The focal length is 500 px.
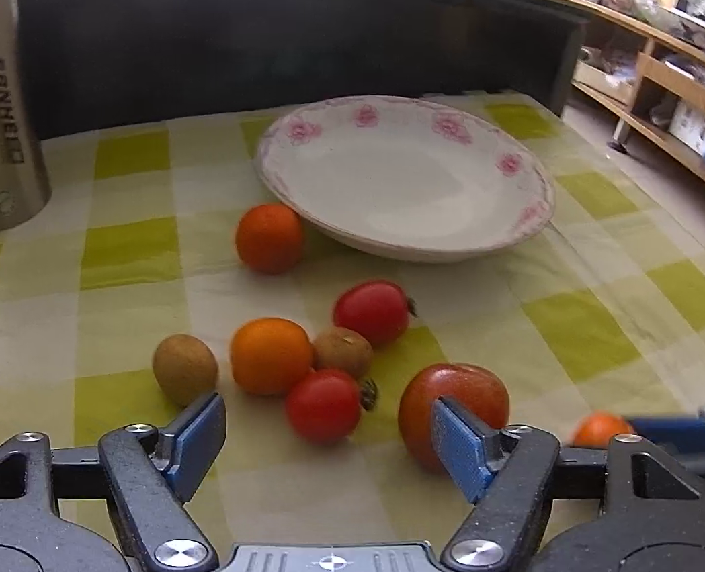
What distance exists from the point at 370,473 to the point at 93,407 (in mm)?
117

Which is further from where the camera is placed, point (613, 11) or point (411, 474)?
point (613, 11)

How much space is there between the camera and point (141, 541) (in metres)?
0.061

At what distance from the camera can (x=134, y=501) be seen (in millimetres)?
70

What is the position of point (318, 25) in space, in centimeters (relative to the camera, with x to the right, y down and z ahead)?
(-2.6, -21.1, 36.8)

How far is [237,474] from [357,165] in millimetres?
227

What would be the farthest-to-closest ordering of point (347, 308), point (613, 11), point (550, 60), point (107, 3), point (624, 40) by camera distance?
1. point (624, 40)
2. point (613, 11)
3. point (550, 60)
4. point (107, 3)
5. point (347, 308)

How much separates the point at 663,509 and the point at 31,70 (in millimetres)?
424

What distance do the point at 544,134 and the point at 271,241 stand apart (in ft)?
0.993

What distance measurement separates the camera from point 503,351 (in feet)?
0.788

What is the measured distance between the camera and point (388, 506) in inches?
6.92

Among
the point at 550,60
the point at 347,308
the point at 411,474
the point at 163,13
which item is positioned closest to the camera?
the point at 411,474

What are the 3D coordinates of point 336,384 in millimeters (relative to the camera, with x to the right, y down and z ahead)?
(-6, 37, 187)

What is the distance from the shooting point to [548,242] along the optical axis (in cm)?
31.0

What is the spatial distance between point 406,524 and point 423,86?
392 mm

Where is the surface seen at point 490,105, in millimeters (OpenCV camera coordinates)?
(132, -171, 445)

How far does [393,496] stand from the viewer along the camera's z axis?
0.587 feet

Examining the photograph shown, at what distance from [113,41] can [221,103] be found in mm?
105

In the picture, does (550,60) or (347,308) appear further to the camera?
(550,60)

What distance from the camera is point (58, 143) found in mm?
340

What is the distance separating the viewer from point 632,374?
0.234 meters

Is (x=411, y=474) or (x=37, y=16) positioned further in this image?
(x=37, y=16)

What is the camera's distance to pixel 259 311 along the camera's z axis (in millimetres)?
241
